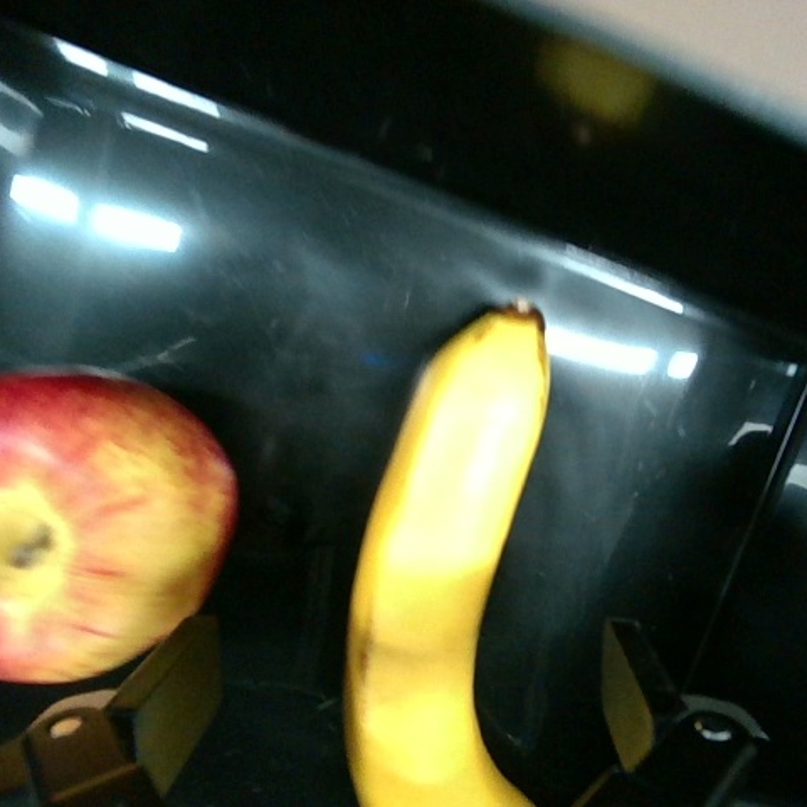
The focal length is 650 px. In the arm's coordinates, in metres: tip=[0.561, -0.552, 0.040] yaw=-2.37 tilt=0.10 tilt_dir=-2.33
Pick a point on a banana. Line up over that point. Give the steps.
Banana: at (448, 555)
Going straight down, the gripper lands at: (411, 657)
Error right in the picture ≈ 0.009 m
Error up in the picture ≈ 0.026 m
Picture right, in the arm's axes = (cos(yaw), sin(yaw)) = (cos(-2.37), sin(-2.37)) = (-0.717, -0.697)
Picture up, in the arm's axes = (-sin(yaw), cos(yaw)) = (0.697, -0.717)
Move = error right × picture right + error up × picture up = 0.009 × (-0.717, -0.697) + 0.026 × (0.697, -0.717) = (0.012, -0.025) m
Target = tip + move = (0.561, -0.552) + (0.012, -0.025) = (0.573, -0.577) m
Distance to move = √(0.012² + (-0.025)²) = 0.028 m
Lined up to begin with (within 0.02 m)? 0.028 ≥ 0.02, so no
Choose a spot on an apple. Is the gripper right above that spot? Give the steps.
Apple: at (52, 525)
Going straight down, the gripper lands at: (411, 657)
Error right in the picture ≈ -0.076 m
Error up in the picture ≈ 0.041 m
Picture right, in the arm's axes = (cos(yaw), sin(yaw)) = (cos(-2.37), sin(-2.37)) = (-0.717, -0.697)
Picture up, in the arm's axes = (-sin(yaw), cos(yaw)) = (0.697, -0.717)
Move = error right × picture right + error up × picture up = -0.076 × (-0.717, -0.697) + 0.041 × (0.697, -0.717) = (0.083, 0.024) m
Target = tip + move = (0.561, -0.552) + (0.083, 0.024) = (0.644, -0.528) m
Distance to move = √(0.083² + 0.024²) = 0.086 m
Lined up (within 0.02 m)? 0.086 ≥ 0.02, so no
